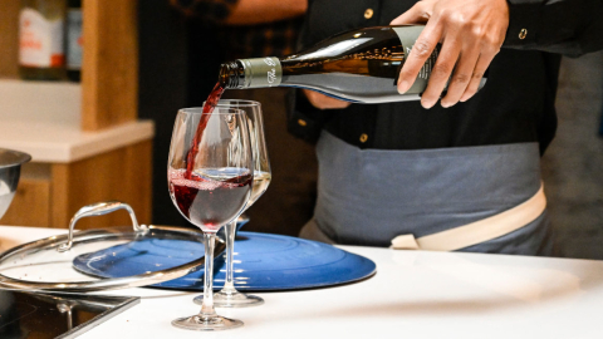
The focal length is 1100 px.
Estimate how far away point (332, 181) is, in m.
1.61
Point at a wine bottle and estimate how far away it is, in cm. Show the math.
Position in the image: (342, 67)
Edges: (219, 79), (483, 79)
Size in pixels = 483 - 219 = 264 px
Actual size ≈ 30.6 cm
Depth = focal length · actual size / size in pixels = 1100 · 30.6 / 264 = 127.5 cm
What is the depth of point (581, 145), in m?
2.20
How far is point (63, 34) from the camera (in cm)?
229.7
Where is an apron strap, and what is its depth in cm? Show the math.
Position in the image: (476, 229)
Edges: (391, 247), (545, 206)
Size in pixels = √((545 - 391)² + (247 - 206)²) = 159 px
Actual size ≈ 22.3 cm
Depth = focal length · actual size / size in pixels = 1100 · 22.3 / 159 = 154.3 cm
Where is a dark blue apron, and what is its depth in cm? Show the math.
Position in the image: (426, 192)
Edges: (318, 190), (532, 195)
Size in pixels = √((532 - 318)² + (195 - 190)²) = 214 px
Actual size ≈ 30.0 cm
Depth = focal length · actual size / size in pixels = 1100 · 30.0 / 214 = 154.2 cm
